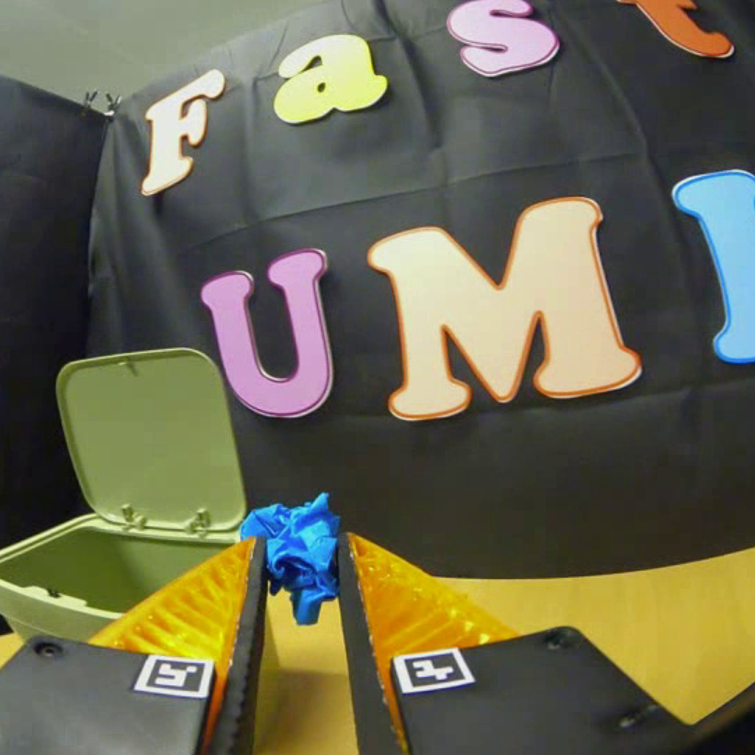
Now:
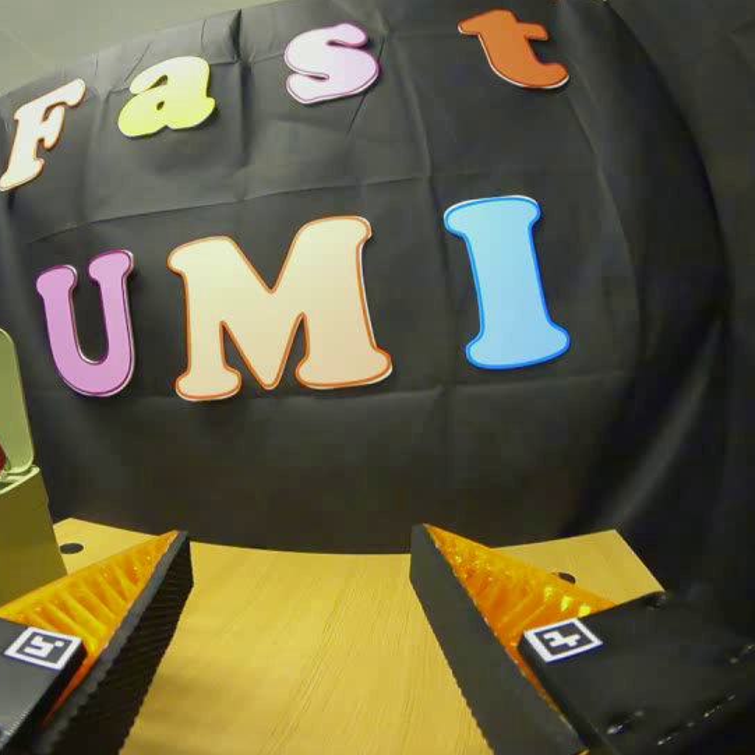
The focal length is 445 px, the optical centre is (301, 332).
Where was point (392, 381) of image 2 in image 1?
[639, 384]
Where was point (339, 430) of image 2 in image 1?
[581, 445]
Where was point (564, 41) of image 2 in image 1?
[709, 10]
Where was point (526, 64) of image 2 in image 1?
[693, 33]
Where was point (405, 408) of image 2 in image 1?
[650, 414]
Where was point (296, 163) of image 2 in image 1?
[497, 142]
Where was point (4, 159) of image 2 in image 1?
[144, 162]
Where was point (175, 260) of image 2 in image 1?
[376, 256]
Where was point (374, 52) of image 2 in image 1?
[545, 21]
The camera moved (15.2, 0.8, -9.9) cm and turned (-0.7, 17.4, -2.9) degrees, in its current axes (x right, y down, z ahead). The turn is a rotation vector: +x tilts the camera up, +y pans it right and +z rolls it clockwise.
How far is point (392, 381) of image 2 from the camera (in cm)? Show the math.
In image 1: (639, 384)
Lens distortion: too large to triangulate
Depth by eye ≈ 69.7 cm
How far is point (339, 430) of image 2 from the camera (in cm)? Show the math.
In image 1: (581, 445)
Lens distortion: too large to triangulate
Depth by eye ≈ 71.6 cm
